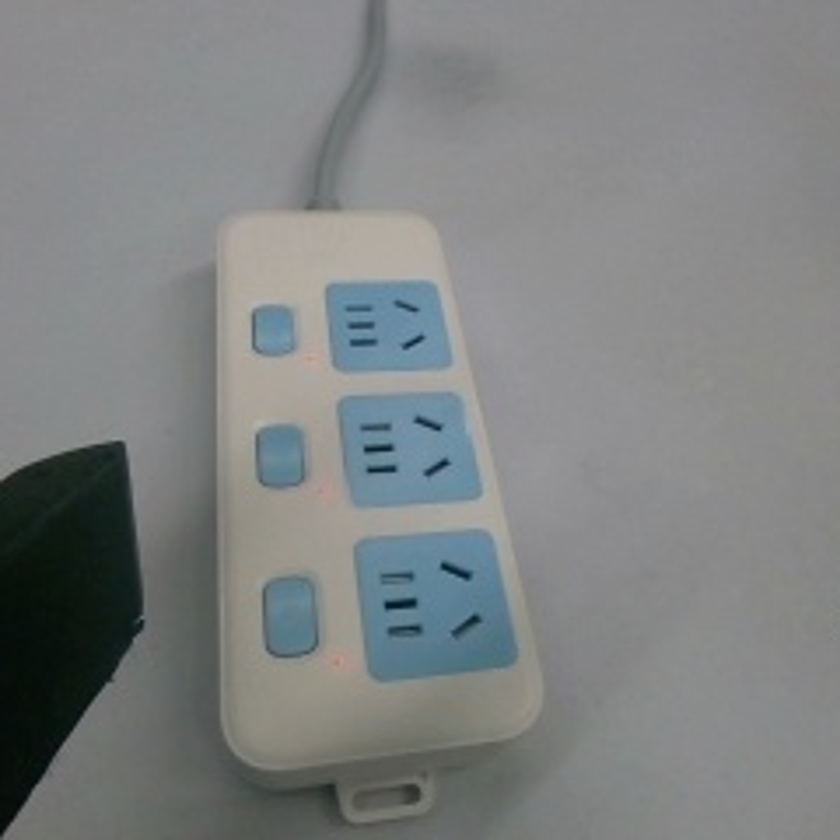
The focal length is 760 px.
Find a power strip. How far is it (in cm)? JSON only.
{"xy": [379, 649], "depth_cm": 16.8}
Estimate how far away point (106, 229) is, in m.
0.266
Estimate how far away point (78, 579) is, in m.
0.077
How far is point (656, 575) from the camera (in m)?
0.219
